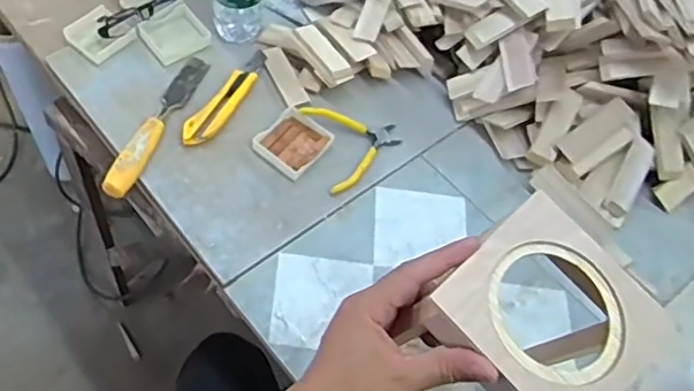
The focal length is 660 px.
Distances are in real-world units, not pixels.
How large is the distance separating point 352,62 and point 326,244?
0.798 feet

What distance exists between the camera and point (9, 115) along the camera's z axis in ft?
5.108

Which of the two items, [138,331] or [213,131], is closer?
[213,131]

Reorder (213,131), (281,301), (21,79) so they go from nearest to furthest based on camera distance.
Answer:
(281,301)
(213,131)
(21,79)

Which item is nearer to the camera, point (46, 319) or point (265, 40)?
point (265, 40)

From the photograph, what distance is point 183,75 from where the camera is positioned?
0.823 m

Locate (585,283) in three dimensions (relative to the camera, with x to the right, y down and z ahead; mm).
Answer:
(162, 61, 484)

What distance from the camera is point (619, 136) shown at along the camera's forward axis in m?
0.830

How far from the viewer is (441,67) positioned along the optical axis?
2.978ft

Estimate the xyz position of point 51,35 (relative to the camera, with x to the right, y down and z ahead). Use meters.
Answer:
(-0.400, -0.218, 0.844)

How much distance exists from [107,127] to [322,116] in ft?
0.872

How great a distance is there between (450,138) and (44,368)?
3.225 ft

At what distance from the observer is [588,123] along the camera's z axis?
2.709 feet

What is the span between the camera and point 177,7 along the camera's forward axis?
2.857ft

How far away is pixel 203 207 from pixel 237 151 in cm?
8.9

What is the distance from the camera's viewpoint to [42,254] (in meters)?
1.388

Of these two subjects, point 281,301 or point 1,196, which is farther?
point 1,196

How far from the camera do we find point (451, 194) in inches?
31.66

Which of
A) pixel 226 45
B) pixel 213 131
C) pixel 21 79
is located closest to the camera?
pixel 213 131

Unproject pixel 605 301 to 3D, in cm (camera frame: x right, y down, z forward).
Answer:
(17.2, 7.2, 47.5)

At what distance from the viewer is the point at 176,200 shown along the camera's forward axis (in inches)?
28.78

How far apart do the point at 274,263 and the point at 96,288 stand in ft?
2.642

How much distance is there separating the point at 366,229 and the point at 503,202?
0.548 ft
